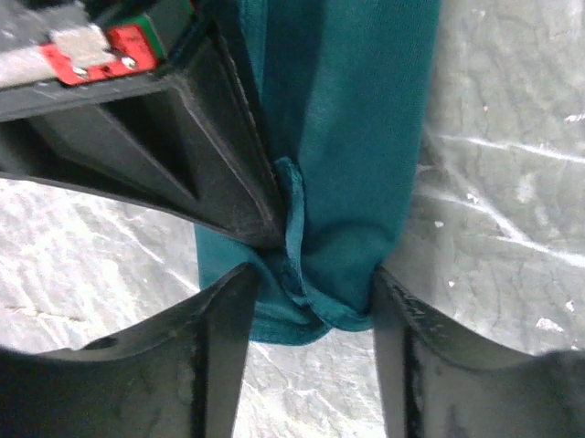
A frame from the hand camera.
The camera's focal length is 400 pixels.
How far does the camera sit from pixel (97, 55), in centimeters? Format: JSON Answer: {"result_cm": 7.3}
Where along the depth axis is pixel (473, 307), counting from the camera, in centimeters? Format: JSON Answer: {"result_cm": 13.5}
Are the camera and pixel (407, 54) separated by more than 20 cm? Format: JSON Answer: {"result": false}
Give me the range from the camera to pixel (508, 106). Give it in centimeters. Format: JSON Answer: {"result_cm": 10.8}
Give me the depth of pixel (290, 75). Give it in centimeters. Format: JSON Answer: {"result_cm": 13.2}
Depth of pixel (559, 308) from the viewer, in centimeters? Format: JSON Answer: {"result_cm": 12.0}
